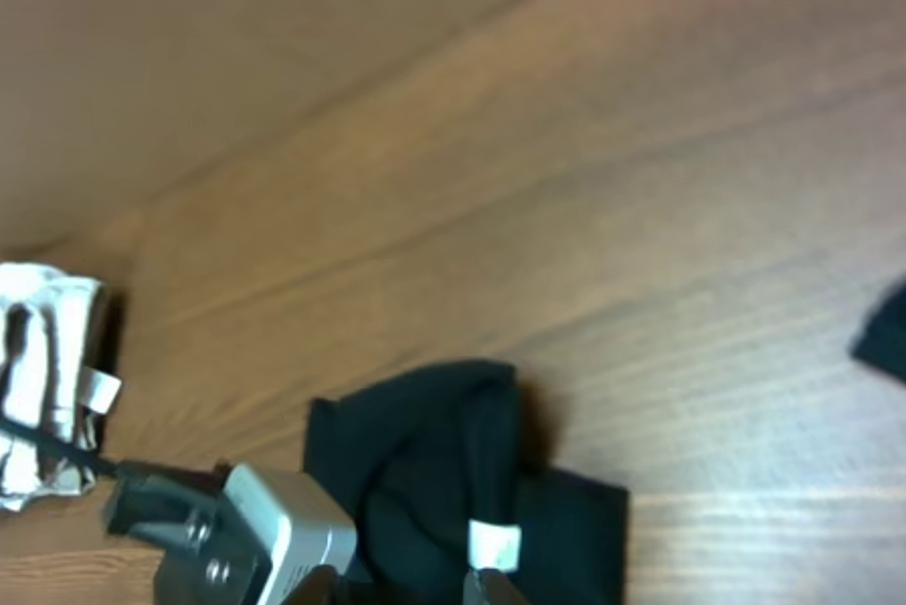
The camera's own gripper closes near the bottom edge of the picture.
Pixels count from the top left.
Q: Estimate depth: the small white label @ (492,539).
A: 36.8 centimeters
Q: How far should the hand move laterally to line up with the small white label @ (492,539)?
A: right by 4.9 centimeters
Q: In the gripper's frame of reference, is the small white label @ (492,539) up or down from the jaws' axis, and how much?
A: down by 17.2 centimeters
